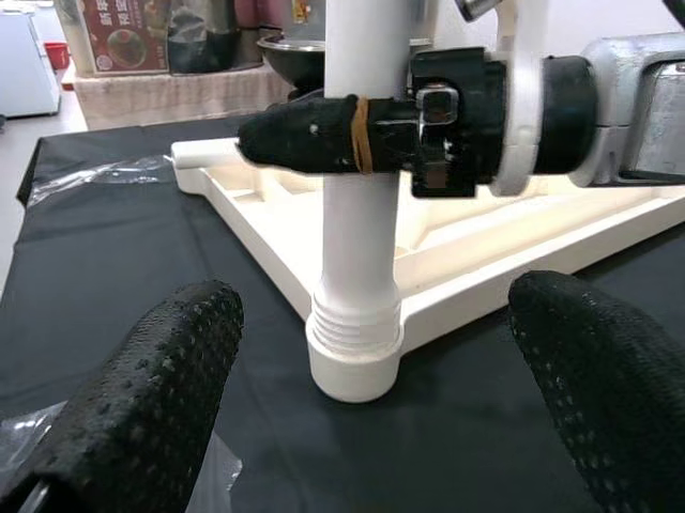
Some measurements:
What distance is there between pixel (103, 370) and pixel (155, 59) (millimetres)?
1149 mm
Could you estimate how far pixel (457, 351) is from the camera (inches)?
Around 11 in.
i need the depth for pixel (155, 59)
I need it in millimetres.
Roughly 1027 mm from the viewpoint.
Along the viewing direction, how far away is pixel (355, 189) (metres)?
It's roughly 0.18 m from the lens.
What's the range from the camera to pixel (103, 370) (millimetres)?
Estimated at 64 mm.
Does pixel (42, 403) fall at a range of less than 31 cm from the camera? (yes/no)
yes
